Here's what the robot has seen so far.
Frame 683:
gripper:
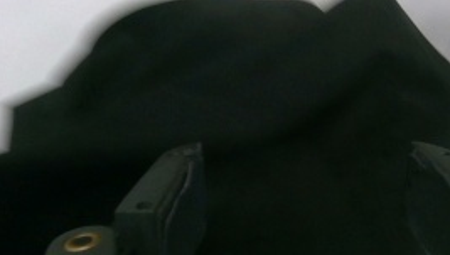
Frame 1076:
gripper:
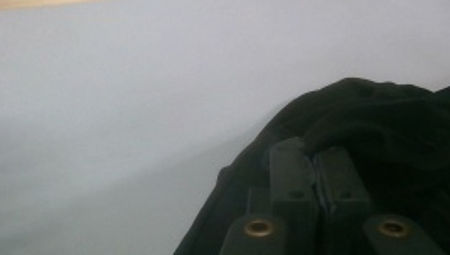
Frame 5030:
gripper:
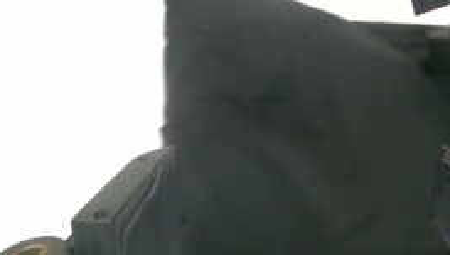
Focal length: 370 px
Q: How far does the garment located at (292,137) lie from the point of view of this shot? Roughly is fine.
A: 19cm
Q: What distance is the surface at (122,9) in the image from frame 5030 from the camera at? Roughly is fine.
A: 23cm
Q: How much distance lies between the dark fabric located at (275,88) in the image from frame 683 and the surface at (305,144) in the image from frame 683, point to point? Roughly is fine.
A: 3cm
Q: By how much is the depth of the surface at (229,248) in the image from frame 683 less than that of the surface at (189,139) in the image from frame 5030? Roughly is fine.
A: 4cm
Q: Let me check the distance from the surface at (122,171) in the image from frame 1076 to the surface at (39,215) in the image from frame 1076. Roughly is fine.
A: 5cm
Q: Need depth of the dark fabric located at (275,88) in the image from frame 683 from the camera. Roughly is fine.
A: 18cm
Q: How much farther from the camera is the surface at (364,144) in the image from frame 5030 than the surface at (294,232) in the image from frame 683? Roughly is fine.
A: 3cm
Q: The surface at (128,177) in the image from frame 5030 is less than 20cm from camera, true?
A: yes
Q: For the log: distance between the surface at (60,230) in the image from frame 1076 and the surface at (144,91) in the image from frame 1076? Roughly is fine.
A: 11cm
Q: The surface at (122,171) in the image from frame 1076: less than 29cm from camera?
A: yes
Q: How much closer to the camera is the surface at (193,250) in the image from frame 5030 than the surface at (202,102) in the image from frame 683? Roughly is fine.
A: 3cm
